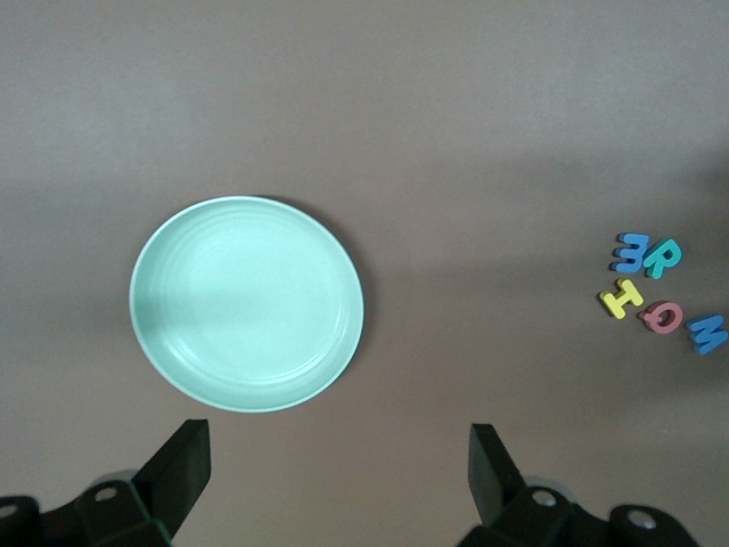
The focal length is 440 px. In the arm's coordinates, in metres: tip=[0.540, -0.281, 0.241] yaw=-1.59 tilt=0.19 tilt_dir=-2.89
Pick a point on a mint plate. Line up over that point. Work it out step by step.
Mint plate: at (247, 301)
Where the gripper would land: (342, 278)
Offset right in the image ≈ -0.087 m
Offset up in the image ≈ -0.021 m
Image right, in the arm's axes = (cos(yaw), sin(yaw)) = (cos(-1.59), sin(-1.59)) = (-0.019, -1.000)
Image up, in the arm's axes = (-sin(yaw), cos(yaw)) = (1.000, -0.019)
Move = offset right * image right + offset up * image up = -0.087 * (-0.019, -1.000) + (-0.021) * (1.000, -0.019) = (-0.019, 0.087) m
Target = tip + move = (0.540, -0.281) + (-0.019, 0.087) = (0.521, -0.194) m
Distance to move = sqrt((-0.019)^2 + 0.087^2) = 0.089 m
Lined up to begin with (within 0.02 m)? 0.089 >= 0.02, so no
